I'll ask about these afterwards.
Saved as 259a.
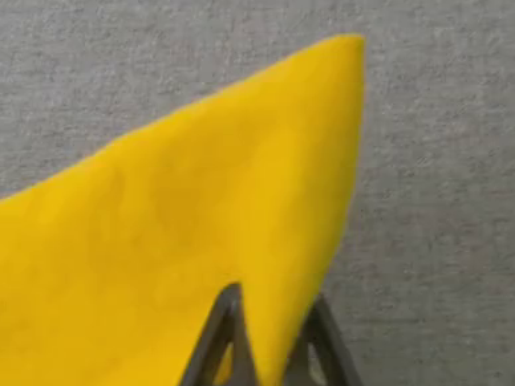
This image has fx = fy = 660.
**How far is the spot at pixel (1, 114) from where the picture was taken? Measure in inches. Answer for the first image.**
8.2in from the camera.

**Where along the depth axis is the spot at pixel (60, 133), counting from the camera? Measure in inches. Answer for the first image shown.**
Around 7.8in.

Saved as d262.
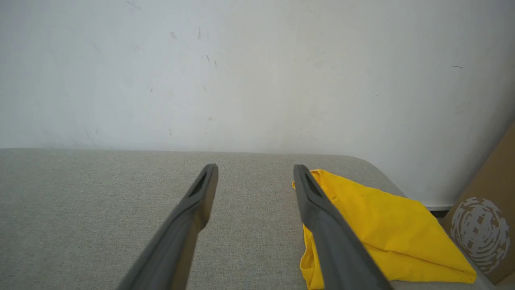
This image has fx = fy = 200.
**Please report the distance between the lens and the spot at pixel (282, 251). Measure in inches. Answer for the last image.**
The camera is 10.2in from the spot at pixel (282, 251).

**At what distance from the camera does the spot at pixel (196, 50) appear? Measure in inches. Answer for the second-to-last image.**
That's 7.9in.

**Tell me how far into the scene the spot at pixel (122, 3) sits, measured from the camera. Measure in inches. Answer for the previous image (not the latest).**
The camera is 8.7in from the spot at pixel (122, 3).

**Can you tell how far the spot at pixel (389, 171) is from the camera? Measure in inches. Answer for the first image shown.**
Around 6.5in.

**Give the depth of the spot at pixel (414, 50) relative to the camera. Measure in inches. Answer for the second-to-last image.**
Approximately 7.2in.

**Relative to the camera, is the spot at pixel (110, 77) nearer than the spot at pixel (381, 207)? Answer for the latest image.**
no

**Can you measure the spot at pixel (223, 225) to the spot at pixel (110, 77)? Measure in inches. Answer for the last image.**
20.0in

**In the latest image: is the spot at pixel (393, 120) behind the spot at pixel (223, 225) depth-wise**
yes

